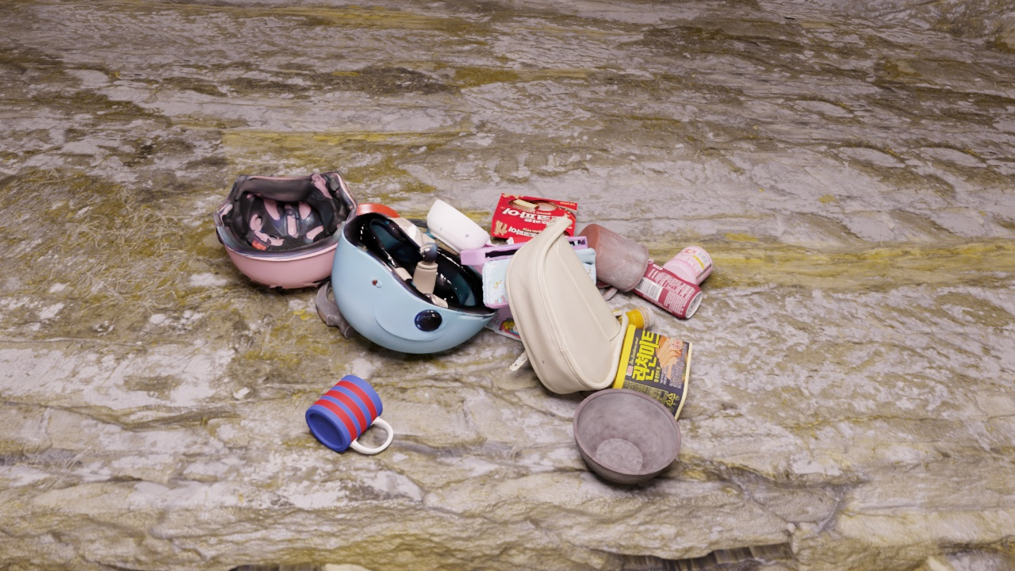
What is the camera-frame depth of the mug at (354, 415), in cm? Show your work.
Edges: (326, 391), (378, 452)
True size parallel to the image plane: about 11.1 cm
Size in the image = sqrt((378 - 326)^2 + (452 - 391)^2) = 80 px
Focal length: about 730 px
Depth = focal length * true size / size in the image = 730 * 11.1 / 80 = 101.3 cm
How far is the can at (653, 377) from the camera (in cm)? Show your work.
Edges: (691, 344), (671, 412)
True size parallel to the image plane: about 10.8 cm
Size in the image = sqrt((691 - 671)^2 + (412 - 344)^2) = 71 px
Depth = focal length * true size / size in the image = 730 * 10.8 / 71 = 111.0 cm
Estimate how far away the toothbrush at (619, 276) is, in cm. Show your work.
Edges: (596, 262), (653, 262)
True size parallel to the image plane: about 10.5 cm
Size in the image = 653 - 596 = 57 px
Depth = focal length * true size / size in the image = 730 * 10.5 / 57 = 134.5 cm
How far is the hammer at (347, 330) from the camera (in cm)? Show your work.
Edges: (322, 286), (446, 306)
True size parallel to the image plane: about 22.0 cm
Size in the image = sqrt((446 - 322)^2 + (306 - 286)^2) = 126 px
Depth = focal length * true size / size in the image = 730 * 22.0 / 126 = 127.5 cm
